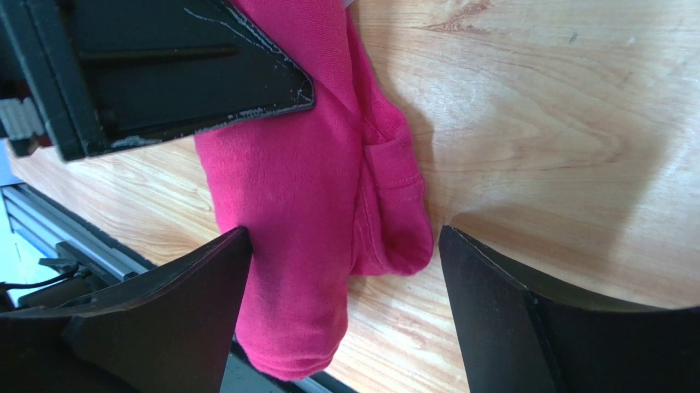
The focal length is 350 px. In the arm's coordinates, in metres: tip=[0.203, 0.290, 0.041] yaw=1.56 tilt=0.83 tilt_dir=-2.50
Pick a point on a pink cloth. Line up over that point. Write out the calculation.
Pink cloth: pixel (314, 178)
Going straight down, the gripper lands at: (348, 233)
Gap right in the picture ≈ -0.009 m
Gap up in the picture ≈ 0.025 m
Picture right, in the arm's axes = (cos(yaw), sin(yaw)) = (cos(1.56), sin(1.56)) = (0.011, 1.000)
Picture up, in the arm's axes = (-sin(yaw), cos(yaw)) = (-1.000, 0.011)
Move = gap right × picture right + gap up × picture up = -0.009 × (0.011, 1.000) + 0.025 × (-1.000, 0.011) = (-0.025, -0.009) m
New position = tip + move = (0.203, 0.290) + (-0.025, -0.009) = (0.178, 0.281) m
Distance to move = √((-0.025)² + (-0.009)²) = 0.027 m
Already lined up (within 0.02 m)? 0.027 ≥ 0.02, so no
